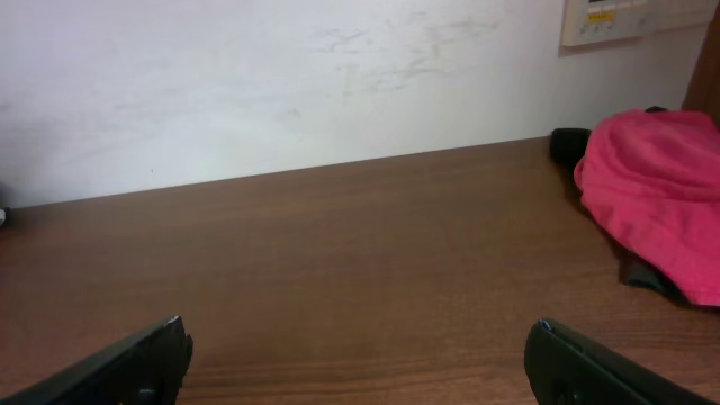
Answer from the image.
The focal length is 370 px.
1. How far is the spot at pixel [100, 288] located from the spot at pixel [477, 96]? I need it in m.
0.573 meters.
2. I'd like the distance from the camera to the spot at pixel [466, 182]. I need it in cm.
51.1 centimeters.
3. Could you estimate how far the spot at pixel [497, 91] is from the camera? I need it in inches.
22.3 inches.
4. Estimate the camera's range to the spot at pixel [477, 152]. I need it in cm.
59.1 centimeters.
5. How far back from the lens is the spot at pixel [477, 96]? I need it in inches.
22.5 inches.
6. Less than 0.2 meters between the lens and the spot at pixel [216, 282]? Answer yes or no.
No.
